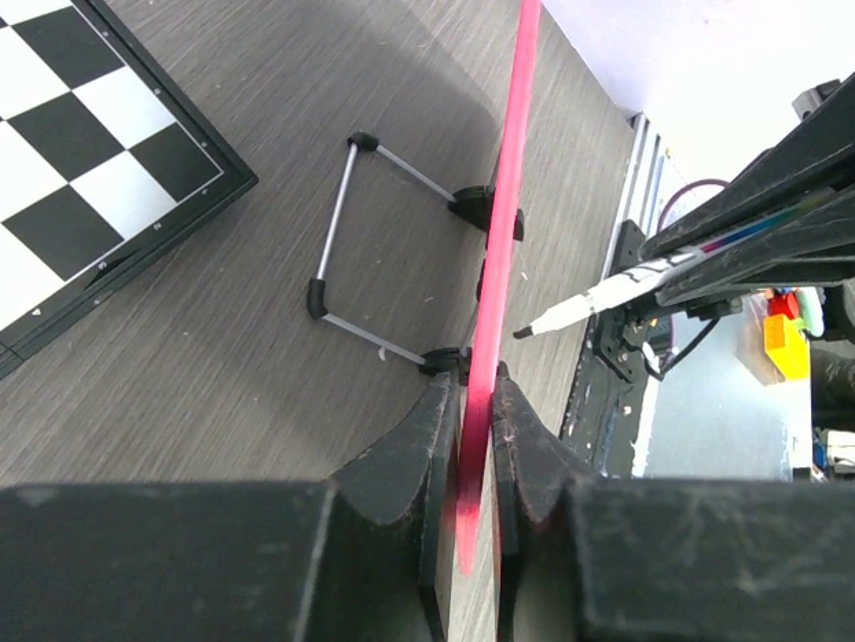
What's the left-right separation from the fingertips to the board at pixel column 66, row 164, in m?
0.199 metres to the left.
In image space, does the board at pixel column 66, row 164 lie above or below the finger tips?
In the photo, the board at pixel column 66, row 164 is above the finger tips.
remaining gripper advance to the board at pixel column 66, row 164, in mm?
I'd say 158 millimetres.
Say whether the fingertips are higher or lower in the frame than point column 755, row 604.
In the frame, the fingertips appear higher than point column 755, row 604.
